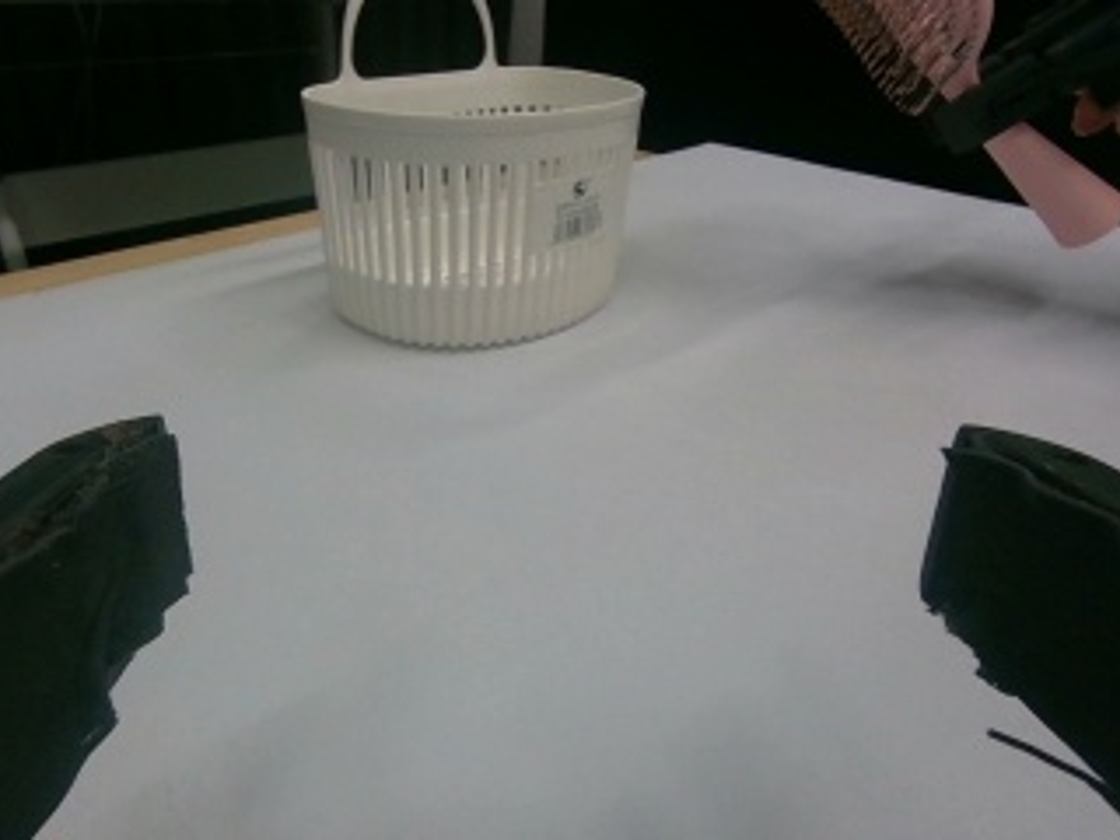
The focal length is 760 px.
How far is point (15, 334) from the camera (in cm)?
35.3
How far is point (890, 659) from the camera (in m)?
0.197
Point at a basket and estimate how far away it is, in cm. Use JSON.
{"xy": [474, 201], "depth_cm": 30.4}
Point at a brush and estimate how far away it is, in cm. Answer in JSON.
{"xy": [960, 68], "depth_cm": 32.9}
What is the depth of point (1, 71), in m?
1.510
